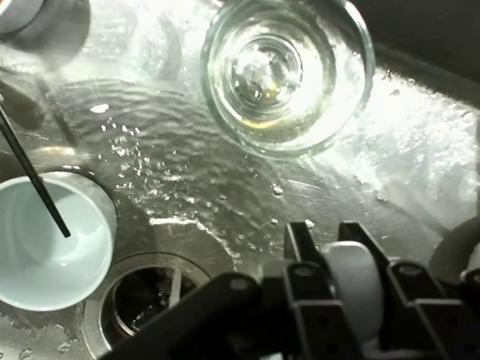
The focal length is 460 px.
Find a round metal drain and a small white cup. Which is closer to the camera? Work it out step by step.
Round metal drain: at (123, 305), depth: about 38.0 cm
Small white cup: at (40, 270), depth: about 32.9 cm
Compare the depths: 32.9 < 38.0
Closer to the camera: small white cup
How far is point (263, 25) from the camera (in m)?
0.289
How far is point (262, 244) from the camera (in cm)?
37.3
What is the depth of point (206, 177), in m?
0.355
